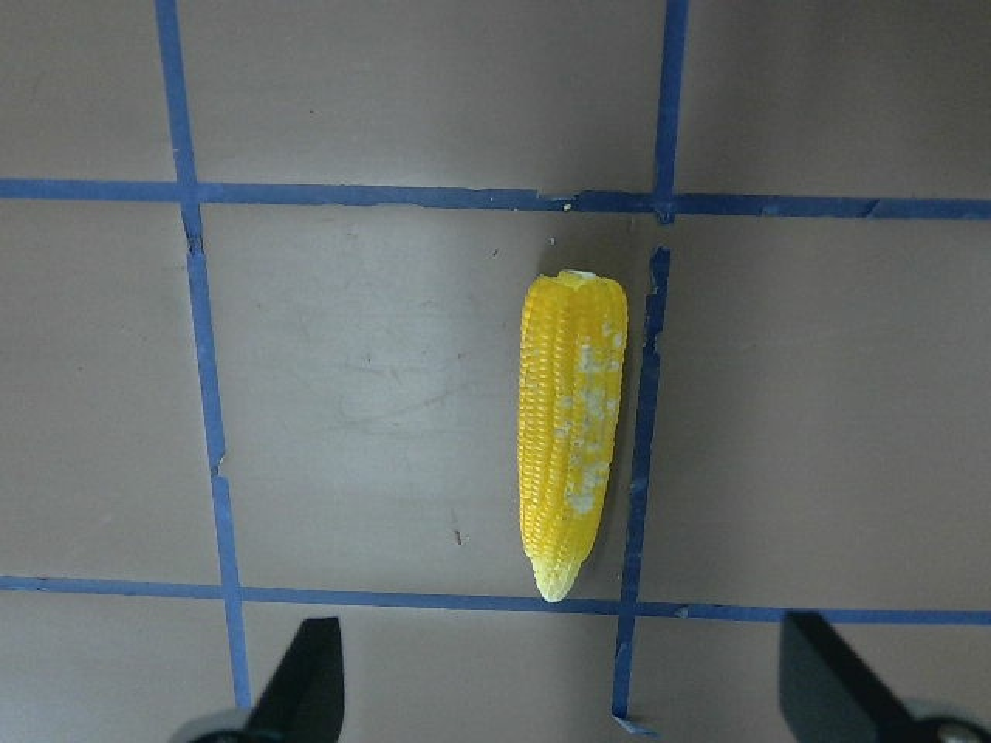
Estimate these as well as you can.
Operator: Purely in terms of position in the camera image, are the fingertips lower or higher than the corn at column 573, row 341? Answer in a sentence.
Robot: In the camera image, the fingertips appear lower than the corn at column 573, row 341.
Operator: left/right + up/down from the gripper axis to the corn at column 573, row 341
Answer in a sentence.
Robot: It's 1 inch right and 2 inches up in the gripper's frame.
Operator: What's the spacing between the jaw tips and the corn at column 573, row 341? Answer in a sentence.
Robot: Measured at the fingertips, my distance to the corn at column 573, row 341 is 8 inches.
